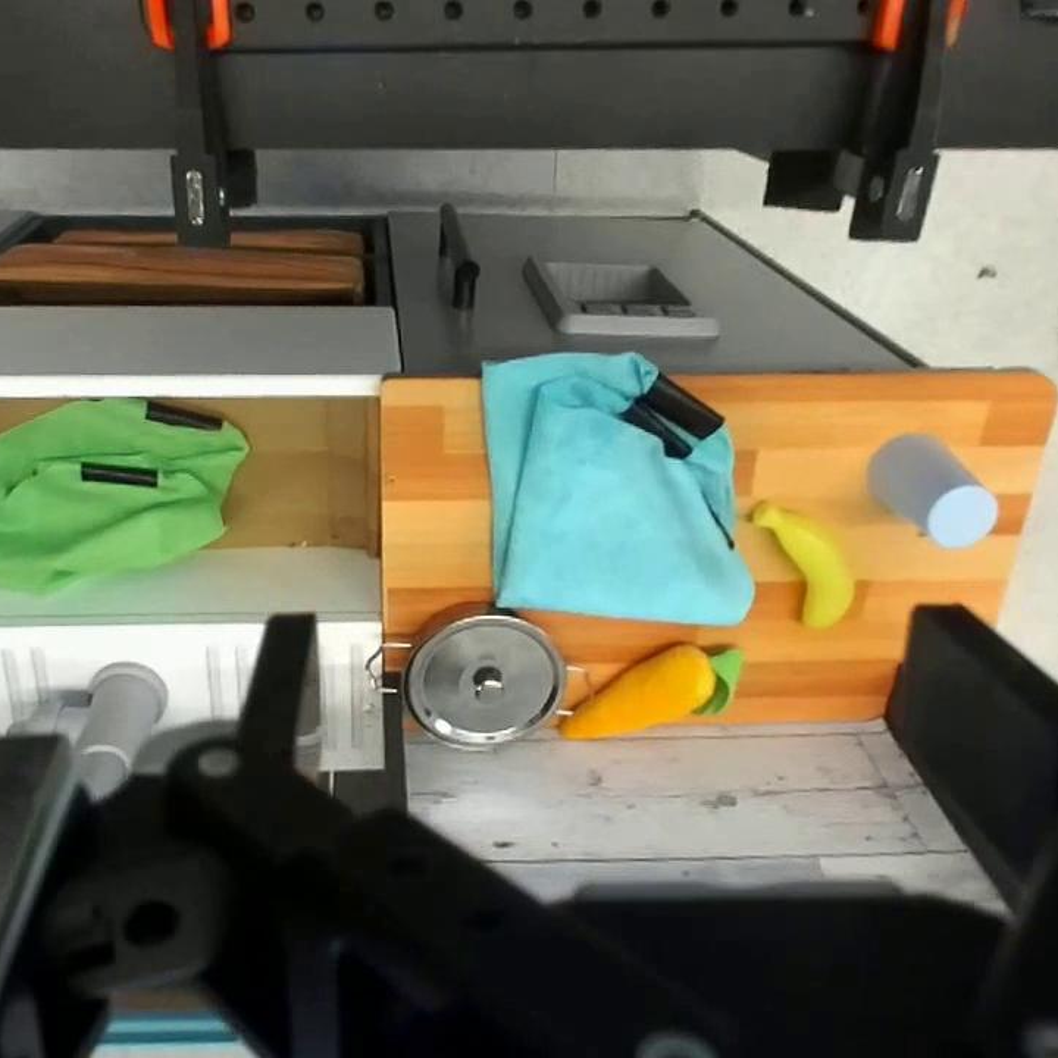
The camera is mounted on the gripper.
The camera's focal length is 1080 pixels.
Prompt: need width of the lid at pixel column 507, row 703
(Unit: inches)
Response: 4.1 in

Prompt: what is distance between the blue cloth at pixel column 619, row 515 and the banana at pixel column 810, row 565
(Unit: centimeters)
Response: 11.5 cm

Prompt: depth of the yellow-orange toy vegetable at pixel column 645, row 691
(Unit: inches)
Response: 27.3 in

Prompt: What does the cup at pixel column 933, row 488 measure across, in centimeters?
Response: 4.1 cm

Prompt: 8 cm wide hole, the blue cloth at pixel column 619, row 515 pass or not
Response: no

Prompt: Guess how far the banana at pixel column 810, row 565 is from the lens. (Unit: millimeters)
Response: 628 mm

